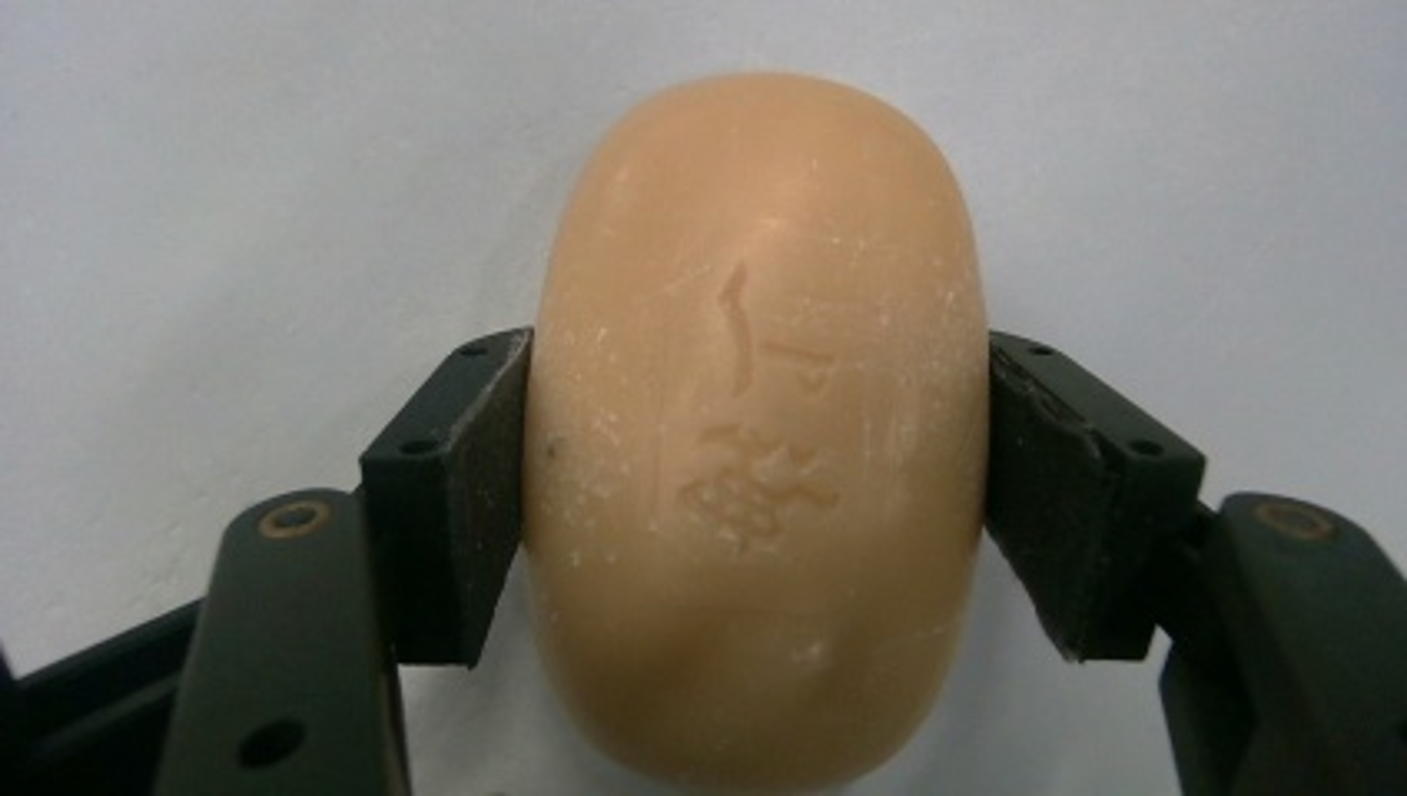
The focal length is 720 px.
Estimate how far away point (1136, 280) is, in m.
0.113
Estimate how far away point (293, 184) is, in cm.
11.2
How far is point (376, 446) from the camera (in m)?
0.070
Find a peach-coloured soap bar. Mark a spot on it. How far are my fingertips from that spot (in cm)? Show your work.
Where the fingertips would meet: at (735, 367), depth ≈ 10.8 cm
Peach-coloured soap bar: at (754, 469), depth ≈ 7.3 cm
Forward = object depth - fingertip depth = 7.3 - 10.8 = -3.5 cm
Right of the fingertips ≈ 0.0 cm
Down from the fingertips ≈ 1.2 cm
Straight-line distance = √(forward² + right² + down²) = √((-3.5)² + 0.0² + 1.2²) = 3.7 cm
